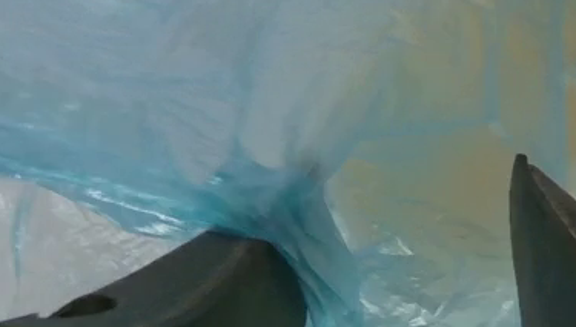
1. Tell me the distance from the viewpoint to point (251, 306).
approx. 9.2 cm
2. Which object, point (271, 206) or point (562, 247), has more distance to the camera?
point (271, 206)
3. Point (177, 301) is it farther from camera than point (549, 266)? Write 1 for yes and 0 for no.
0
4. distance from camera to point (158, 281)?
approx. 8.9 cm
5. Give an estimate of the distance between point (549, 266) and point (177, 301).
approx. 5.7 cm
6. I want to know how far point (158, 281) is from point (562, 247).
approx. 5.5 cm
